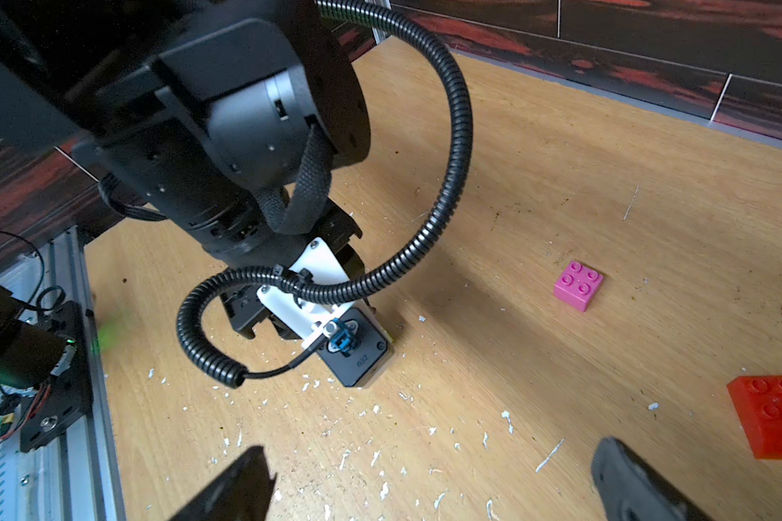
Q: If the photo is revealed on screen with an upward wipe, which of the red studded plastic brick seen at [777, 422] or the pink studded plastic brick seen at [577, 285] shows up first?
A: the red studded plastic brick
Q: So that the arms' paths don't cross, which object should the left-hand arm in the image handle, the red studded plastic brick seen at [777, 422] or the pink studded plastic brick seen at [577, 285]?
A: the pink studded plastic brick
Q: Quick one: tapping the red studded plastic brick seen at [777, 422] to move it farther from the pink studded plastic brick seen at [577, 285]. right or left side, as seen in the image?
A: left
